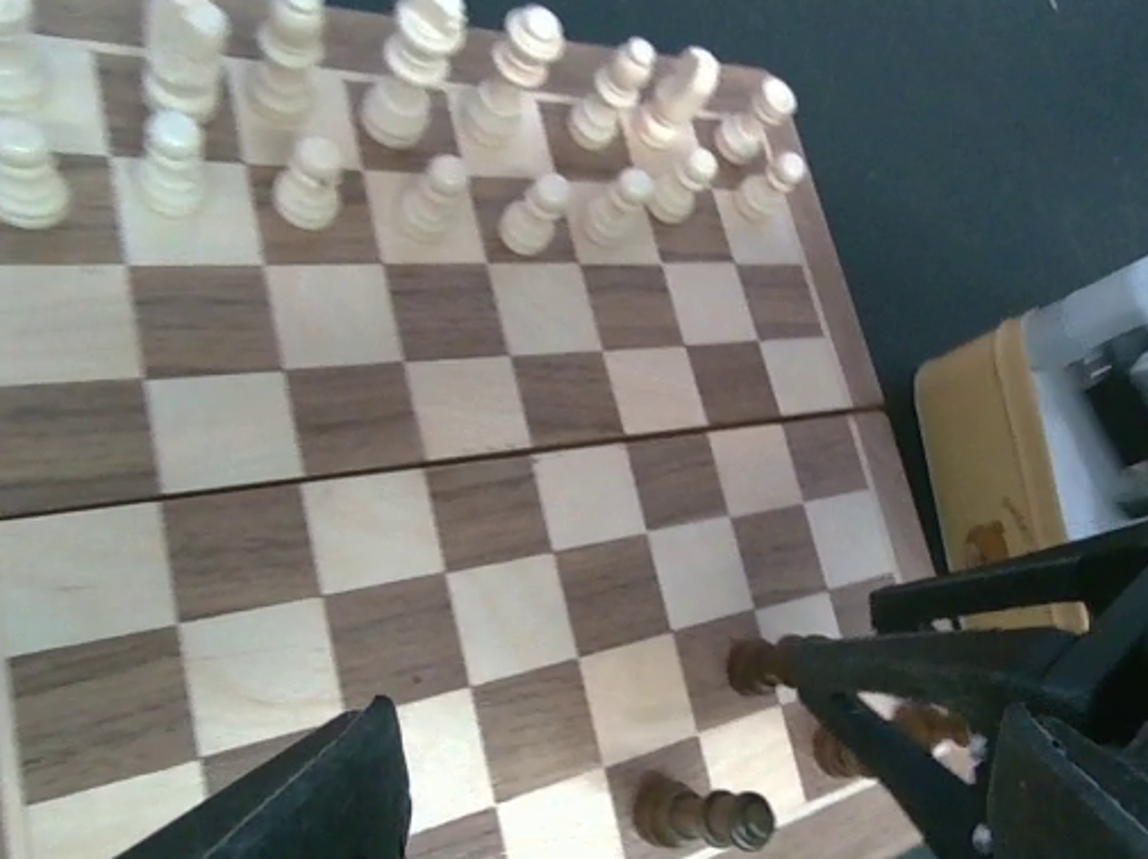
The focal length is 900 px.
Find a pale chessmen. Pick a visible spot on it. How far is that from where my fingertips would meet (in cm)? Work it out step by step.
Where the fingertips would meet: pixel (700, 761), depth ≈ 9.6 cm
Pale chessmen: pixel (428, 37), depth ≈ 22.3 cm
Ahead = object depth - fingertip depth = 22.3 - 9.6 = 12.7 cm
Right of the fingertips ≈ -6.8 cm
Down from the fingertips ≈ -13.8 cm
Distance = sqrt(ahead^2 + right^2 + down^2) = sqrt(12.7^2 + (-6.8)^2 + (-13.8)^2) = 19.9 cm
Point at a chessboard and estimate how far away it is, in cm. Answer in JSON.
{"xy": [292, 476], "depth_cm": 21.9}
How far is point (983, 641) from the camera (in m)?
0.173
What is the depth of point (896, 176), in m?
0.419
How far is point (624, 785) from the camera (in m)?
0.240
